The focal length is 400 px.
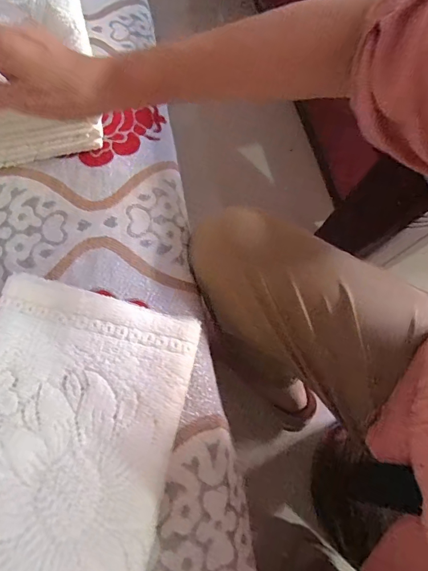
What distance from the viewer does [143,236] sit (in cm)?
42.9

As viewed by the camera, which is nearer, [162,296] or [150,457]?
[150,457]

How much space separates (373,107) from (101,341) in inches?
11.60

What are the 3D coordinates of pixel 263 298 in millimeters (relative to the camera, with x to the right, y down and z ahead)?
(49, 10, 426)

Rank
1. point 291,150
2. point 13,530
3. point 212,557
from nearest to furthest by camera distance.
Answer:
1. point 13,530
2. point 212,557
3. point 291,150

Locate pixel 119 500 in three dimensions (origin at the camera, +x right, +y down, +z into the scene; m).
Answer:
(-0.074, 0.161, 0.327)

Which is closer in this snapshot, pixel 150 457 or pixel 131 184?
pixel 150 457

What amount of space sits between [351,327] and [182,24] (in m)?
1.622

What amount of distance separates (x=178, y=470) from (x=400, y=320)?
26.8cm

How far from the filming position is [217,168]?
1045 mm

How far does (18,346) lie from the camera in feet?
1.154

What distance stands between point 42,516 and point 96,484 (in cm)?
4.4

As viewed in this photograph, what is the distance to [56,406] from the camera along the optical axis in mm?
345

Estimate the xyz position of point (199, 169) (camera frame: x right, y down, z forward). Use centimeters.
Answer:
(-4.0, -31.6, 104.8)

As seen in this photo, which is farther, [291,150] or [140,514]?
[291,150]

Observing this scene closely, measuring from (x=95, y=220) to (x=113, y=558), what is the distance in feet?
0.956

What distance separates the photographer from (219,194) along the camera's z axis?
1094mm

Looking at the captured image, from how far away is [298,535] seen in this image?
76.1 centimetres

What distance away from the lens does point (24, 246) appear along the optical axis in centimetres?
39.9

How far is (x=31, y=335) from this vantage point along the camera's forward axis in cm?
35.5

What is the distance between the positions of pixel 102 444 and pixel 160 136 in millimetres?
349

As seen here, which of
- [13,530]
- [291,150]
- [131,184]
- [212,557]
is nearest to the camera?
[13,530]

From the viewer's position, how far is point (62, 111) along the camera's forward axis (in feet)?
0.981
